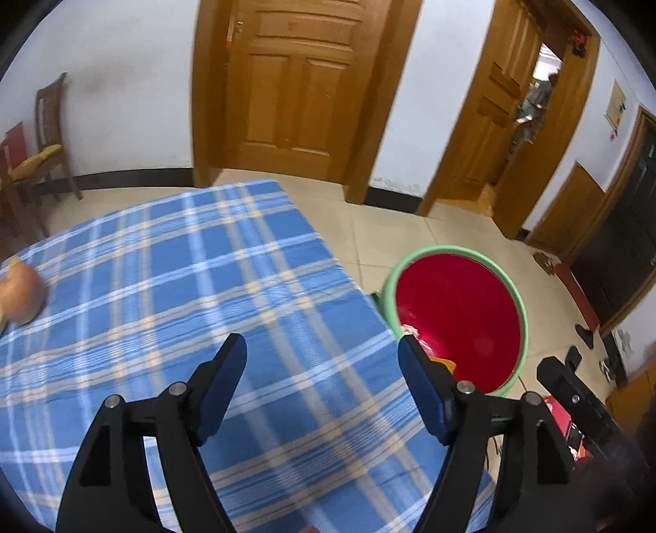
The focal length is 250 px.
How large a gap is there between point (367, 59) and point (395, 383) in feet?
4.675

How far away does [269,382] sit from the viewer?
183mm

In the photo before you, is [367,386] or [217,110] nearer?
[367,386]

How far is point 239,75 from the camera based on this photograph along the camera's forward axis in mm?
1005

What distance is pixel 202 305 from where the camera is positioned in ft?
0.708

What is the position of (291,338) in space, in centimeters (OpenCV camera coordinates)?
(-2.9, 5.8, 21.3)

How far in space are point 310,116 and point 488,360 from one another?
139.2 cm

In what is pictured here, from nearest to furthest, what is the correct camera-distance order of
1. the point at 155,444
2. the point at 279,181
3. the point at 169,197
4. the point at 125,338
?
1. the point at 155,444
2. the point at 125,338
3. the point at 169,197
4. the point at 279,181

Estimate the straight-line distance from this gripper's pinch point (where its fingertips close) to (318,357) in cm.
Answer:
8.5

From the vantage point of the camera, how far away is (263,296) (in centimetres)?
23.7

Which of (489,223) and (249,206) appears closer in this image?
(249,206)

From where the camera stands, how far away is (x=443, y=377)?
0.253 ft

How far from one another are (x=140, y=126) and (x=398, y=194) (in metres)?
1.544

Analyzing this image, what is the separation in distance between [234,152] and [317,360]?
4.963ft

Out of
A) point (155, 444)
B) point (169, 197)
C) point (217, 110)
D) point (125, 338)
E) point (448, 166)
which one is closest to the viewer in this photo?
point (155, 444)

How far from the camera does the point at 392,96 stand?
93.9 cm

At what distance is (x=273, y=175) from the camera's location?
4.792ft

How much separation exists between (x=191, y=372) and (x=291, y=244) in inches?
7.08

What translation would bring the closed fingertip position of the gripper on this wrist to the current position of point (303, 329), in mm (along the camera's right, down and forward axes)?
(-19, 17, 90)

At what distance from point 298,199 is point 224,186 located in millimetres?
1025

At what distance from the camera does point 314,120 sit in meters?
1.241

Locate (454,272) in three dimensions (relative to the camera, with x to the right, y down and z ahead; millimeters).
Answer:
(220, 2, 390)

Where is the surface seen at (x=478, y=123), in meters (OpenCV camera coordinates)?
(1.050, -1.011, 1.266)

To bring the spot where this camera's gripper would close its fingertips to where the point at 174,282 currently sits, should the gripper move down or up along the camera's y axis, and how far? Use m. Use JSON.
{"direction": "up", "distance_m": 0.023}

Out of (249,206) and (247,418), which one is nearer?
(247,418)

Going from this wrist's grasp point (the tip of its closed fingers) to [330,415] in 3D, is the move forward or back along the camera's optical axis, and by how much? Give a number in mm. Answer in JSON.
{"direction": "forward", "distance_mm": 43}

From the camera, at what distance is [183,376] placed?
0.549ft
